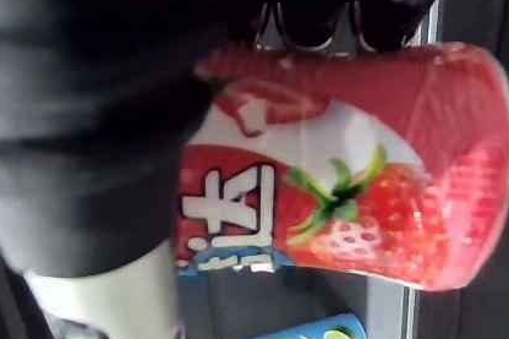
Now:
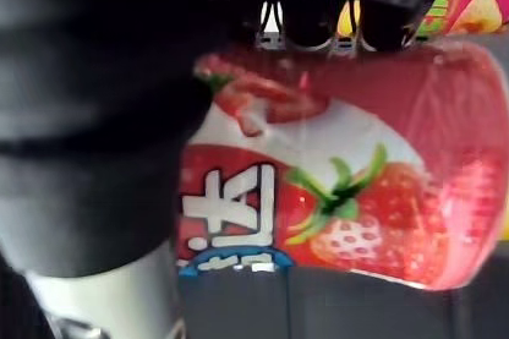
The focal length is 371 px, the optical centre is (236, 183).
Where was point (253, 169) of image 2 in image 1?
moved
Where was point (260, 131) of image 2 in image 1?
moved
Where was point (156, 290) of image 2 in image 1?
on the gripper
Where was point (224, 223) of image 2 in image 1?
moved
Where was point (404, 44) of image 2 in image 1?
on the gripper
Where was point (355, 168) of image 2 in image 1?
moved
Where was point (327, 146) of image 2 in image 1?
moved
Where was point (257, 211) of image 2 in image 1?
moved
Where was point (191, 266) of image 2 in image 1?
on the gripper
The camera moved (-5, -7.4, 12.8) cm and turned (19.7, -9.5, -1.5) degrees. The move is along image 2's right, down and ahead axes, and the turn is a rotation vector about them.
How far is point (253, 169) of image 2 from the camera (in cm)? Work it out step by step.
In image 1: it moved, so can't triangulate
Estimated depth ~ 8.4 cm
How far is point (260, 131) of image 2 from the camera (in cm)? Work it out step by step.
In image 1: it moved, so can't triangulate
Estimated depth ~ 8.3 cm
